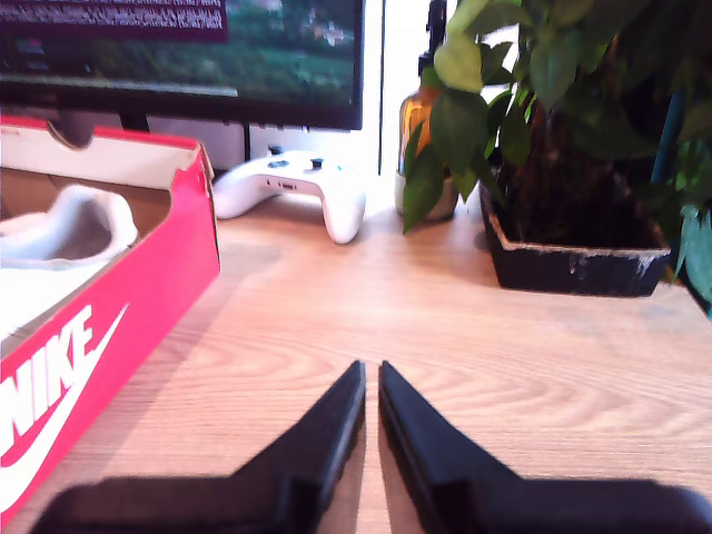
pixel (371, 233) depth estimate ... 0.48 m.
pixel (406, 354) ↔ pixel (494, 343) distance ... 0.06 m.
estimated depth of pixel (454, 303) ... 0.38 m.
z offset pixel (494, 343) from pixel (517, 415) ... 0.05 m.
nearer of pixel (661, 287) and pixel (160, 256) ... Pixel (160, 256).
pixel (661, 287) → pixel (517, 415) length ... 0.20 m.
